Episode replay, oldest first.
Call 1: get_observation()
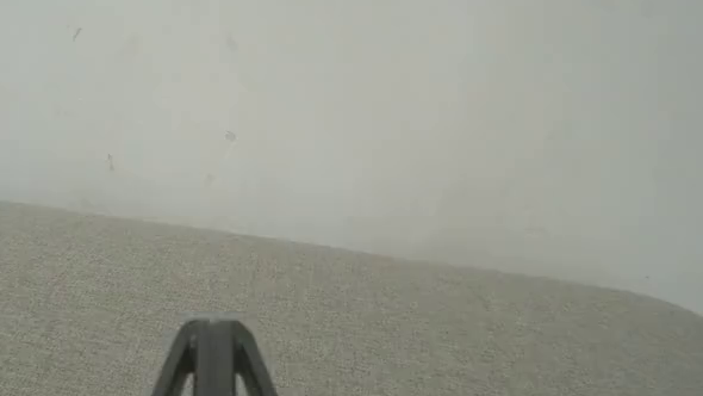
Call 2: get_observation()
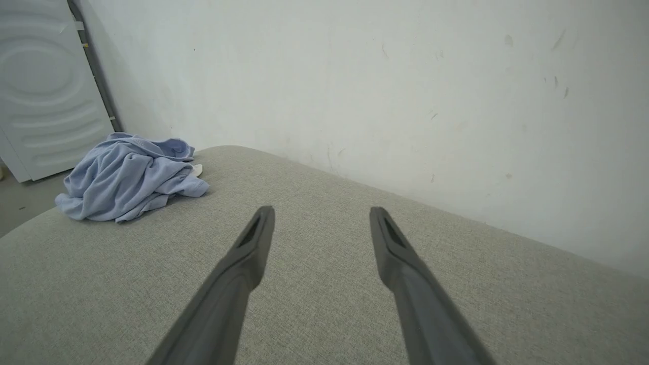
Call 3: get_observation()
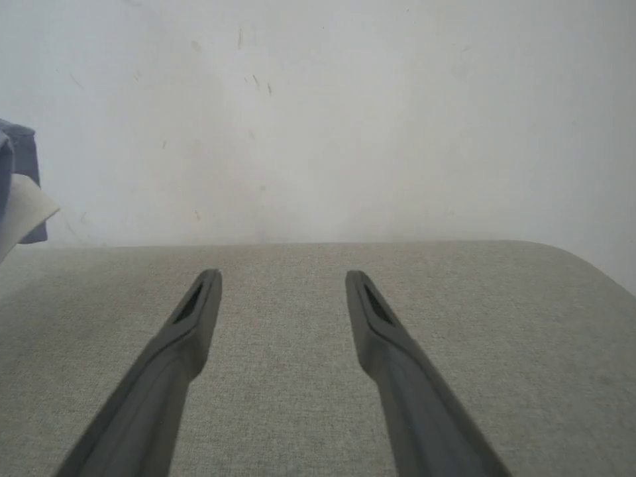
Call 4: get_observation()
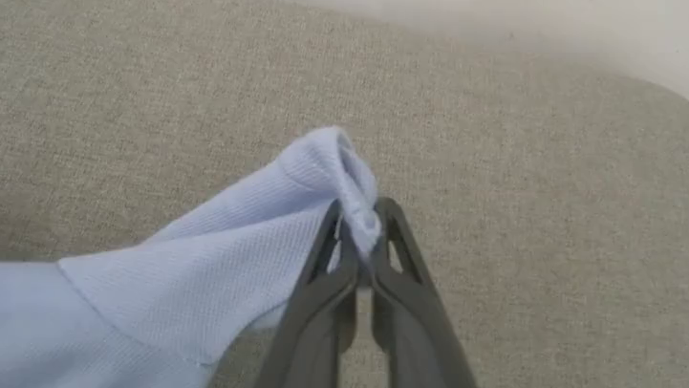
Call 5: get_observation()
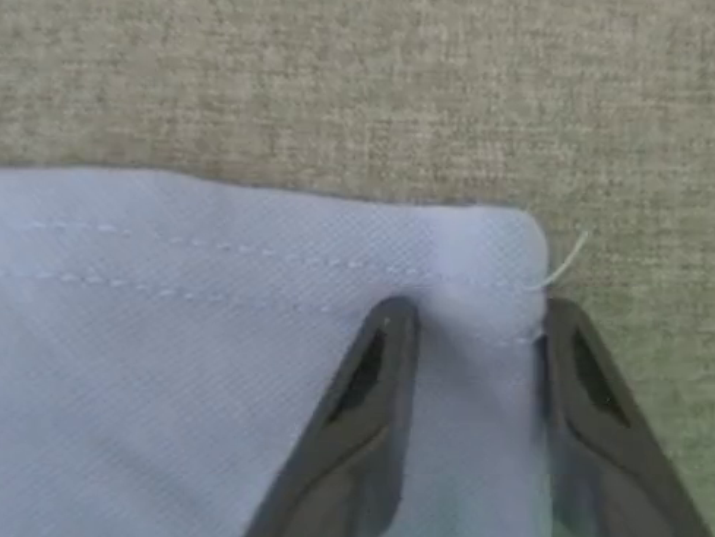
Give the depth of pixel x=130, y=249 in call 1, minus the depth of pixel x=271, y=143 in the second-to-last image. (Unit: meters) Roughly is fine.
0.15
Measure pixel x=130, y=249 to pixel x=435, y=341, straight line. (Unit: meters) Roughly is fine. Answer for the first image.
0.23
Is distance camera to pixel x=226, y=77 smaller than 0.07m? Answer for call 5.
no
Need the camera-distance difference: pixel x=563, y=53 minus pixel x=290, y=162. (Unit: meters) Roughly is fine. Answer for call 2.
-0.23
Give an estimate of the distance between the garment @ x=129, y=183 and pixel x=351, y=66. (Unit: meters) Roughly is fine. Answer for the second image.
0.45
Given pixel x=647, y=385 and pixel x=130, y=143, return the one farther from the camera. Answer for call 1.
pixel x=130, y=143
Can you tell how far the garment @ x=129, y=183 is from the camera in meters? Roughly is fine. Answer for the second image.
0.35
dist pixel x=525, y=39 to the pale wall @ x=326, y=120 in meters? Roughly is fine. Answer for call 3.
0.28
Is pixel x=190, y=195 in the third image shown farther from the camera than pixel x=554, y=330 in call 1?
yes
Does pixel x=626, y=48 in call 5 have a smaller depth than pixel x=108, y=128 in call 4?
yes
